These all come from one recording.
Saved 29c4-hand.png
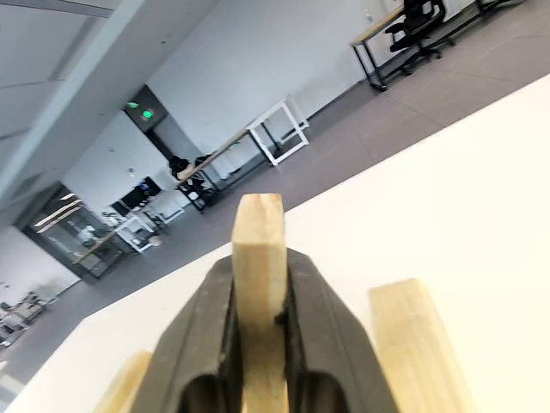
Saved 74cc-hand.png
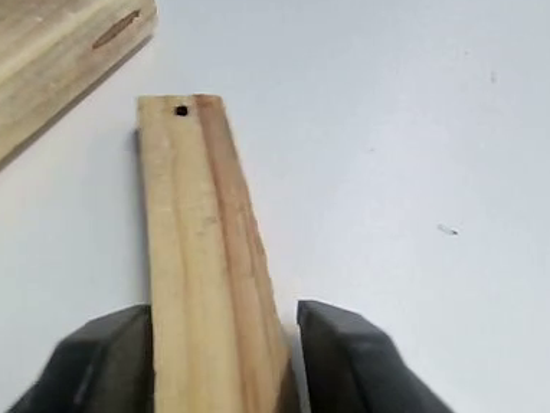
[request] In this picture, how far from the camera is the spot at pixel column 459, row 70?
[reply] Roughly 0.184 m
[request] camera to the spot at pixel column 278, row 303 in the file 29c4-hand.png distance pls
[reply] Roughly 0.066 m
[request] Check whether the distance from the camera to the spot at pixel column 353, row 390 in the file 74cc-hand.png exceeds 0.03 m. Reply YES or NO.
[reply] YES
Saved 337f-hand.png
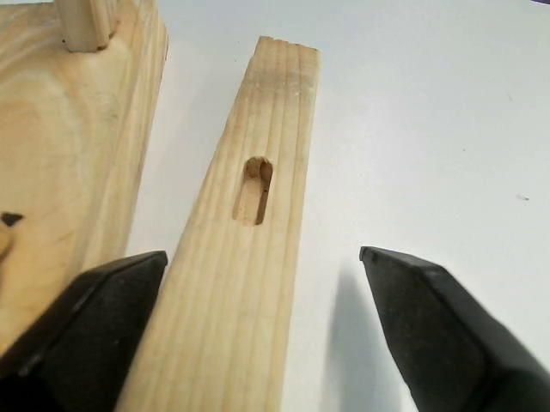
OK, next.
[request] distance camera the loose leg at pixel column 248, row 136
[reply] Roughly 0.104 m
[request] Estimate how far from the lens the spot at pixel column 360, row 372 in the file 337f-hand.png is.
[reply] Roughly 0.094 m
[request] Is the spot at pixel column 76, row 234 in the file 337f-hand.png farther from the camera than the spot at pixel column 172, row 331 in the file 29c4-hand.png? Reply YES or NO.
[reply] YES
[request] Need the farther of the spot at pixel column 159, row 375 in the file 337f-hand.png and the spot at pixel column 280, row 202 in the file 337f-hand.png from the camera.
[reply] The spot at pixel column 280, row 202 in the file 337f-hand.png
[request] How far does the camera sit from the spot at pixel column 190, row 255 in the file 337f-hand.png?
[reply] Roughly 0.078 m
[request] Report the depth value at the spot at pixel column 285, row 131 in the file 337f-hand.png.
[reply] Roughly 0.107 m
